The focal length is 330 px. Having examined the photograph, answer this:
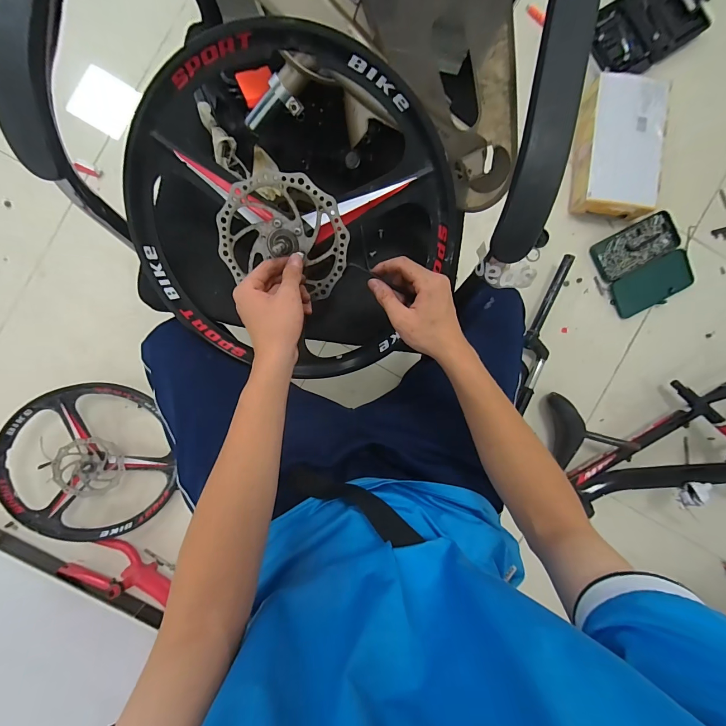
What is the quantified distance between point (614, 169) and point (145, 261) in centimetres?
116.9

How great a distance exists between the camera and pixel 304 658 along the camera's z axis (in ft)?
0.823

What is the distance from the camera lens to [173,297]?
0.478 m

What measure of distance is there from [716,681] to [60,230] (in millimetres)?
1390

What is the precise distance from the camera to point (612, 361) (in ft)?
3.296

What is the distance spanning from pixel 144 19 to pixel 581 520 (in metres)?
1.279

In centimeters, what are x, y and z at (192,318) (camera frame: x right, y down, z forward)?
(-25.2, -6.7, 49.0)

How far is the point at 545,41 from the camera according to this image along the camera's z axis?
12.35 inches

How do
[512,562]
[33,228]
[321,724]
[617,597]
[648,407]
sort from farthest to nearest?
[648,407] > [33,228] > [512,562] > [617,597] > [321,724]

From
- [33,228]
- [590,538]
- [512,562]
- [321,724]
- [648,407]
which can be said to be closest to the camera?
[321,724]

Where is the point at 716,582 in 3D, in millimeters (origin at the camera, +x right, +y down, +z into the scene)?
(1123, 696, 1050)

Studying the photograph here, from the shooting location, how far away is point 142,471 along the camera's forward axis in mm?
965

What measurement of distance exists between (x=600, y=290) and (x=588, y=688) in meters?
1.067

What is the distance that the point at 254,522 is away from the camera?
12.23 inches

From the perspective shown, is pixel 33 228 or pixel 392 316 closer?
pixel 392 316

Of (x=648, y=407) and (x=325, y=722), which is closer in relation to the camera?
(x=325, y=722)

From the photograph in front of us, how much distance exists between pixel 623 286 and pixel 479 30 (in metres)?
0.908

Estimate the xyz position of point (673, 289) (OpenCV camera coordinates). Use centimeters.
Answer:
(93.4, -22.3, 99.5)

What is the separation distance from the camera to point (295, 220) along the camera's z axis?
14.95 inches

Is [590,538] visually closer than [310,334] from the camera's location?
Yes

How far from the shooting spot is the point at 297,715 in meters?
0.212

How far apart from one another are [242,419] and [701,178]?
1479mm

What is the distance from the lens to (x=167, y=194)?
50.0 cm
